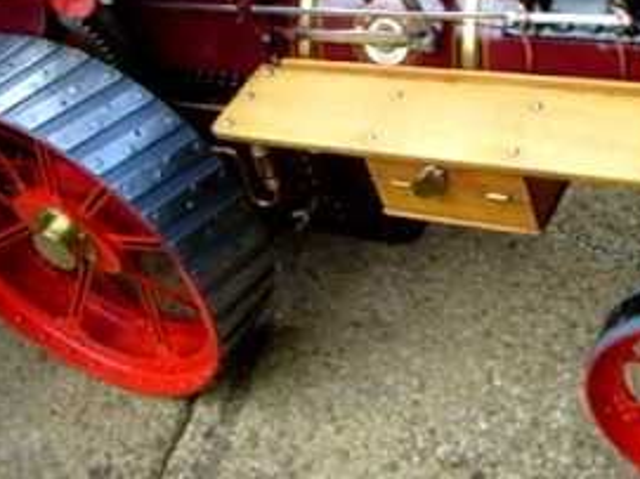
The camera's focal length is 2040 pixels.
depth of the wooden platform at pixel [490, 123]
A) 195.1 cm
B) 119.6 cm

B

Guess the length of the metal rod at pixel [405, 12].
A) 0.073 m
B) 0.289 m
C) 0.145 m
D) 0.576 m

B

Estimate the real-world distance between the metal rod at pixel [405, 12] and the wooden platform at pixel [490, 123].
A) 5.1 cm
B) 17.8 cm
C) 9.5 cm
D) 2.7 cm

C

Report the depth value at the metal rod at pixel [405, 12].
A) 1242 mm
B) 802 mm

A

